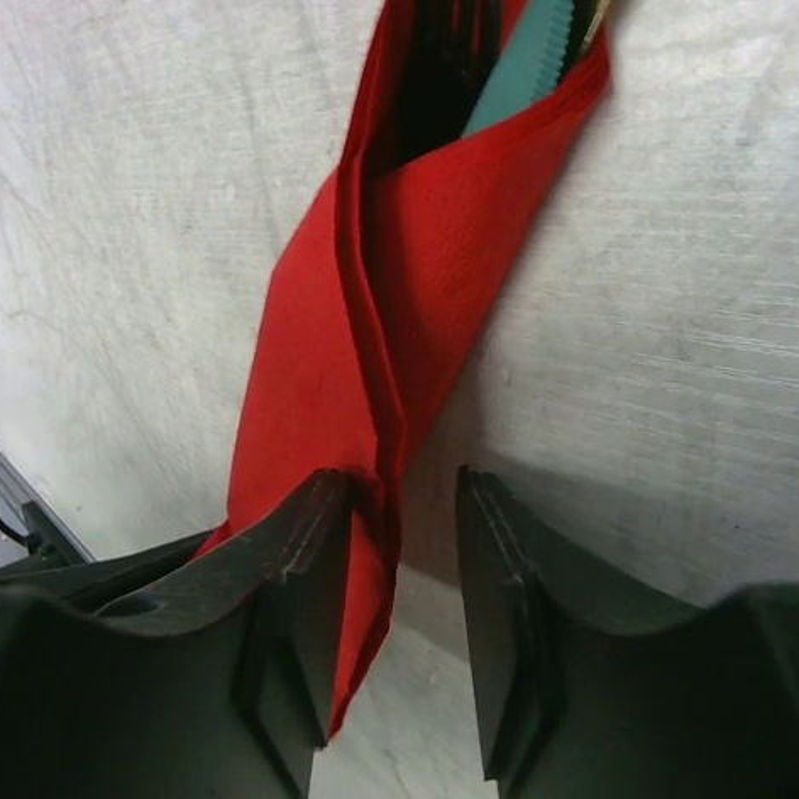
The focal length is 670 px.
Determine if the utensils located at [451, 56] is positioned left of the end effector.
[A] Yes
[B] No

B

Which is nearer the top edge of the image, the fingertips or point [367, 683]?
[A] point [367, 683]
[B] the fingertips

B

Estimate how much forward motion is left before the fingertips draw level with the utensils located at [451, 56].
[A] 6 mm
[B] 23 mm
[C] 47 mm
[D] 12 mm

C

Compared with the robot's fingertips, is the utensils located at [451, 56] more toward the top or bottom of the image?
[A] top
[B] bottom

A

